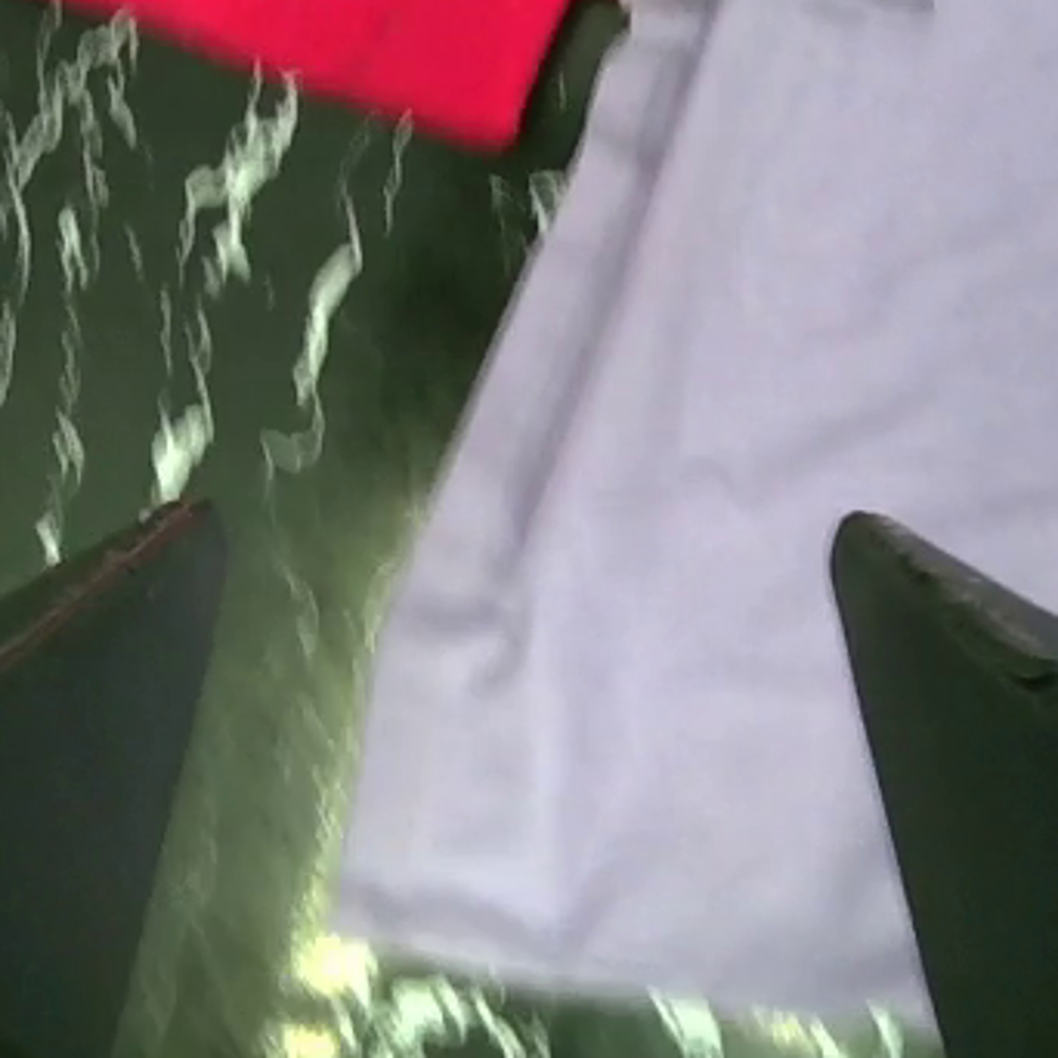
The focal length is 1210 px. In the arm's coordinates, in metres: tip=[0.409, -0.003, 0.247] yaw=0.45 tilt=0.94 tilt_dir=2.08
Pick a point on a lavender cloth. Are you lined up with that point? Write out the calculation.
Lavender cloth: pixel (1050, 193)
Where the gripper would land if lowered straight down: (591, 508)
Error right in the picture ≈ 0.143 m
Error up in the picture ≈ 0.101 m
Picture right, in the arm's axes = (cos(yaw), sin(yaw)) = (cos(0.45), sin(0.45)) = (0.900, 0.435)
Picture up, in the arm's axes = (-sin(yaw), cos(yaw)) = (-0.435, 0.900)
Move = error right × picture right + error up × picture up = 0.143 × (0.900, 0.435) + 0.101 × (-0.435, 0.900) = (0.085, 0.153) m
Target = tip + move = (0.409, -0.003) + (0.085, 0.153) = (0.494, 0.150) m
Length of the move = √(0.085² + 0.153²) = 0.175 m
Lined up (within 0.02 m)? 0.175 ≥ 0.02, so no
